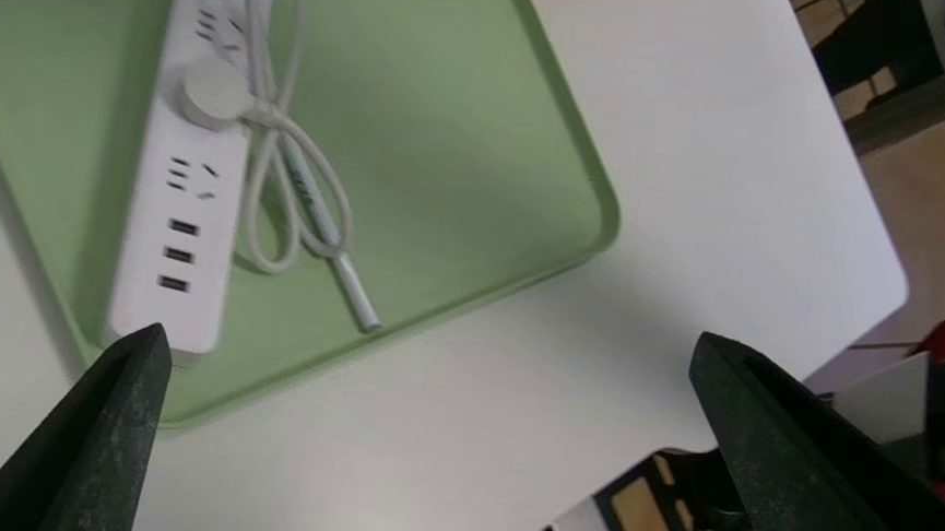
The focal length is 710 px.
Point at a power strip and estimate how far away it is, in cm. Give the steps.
Position in the image: (184, 213)
Edges: (141, 153), (244, 174)
Apparent size = √((244 − 141)² + (174 − 153)²) = 105 px
Real size ≈ 4.8 cm
Distance from the camera = focal length × real size / apparent size = 710 × 4.8 / 105 = 32.5 cm
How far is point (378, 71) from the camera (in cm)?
43.5
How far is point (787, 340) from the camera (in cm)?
58.9
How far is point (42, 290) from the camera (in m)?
0.320
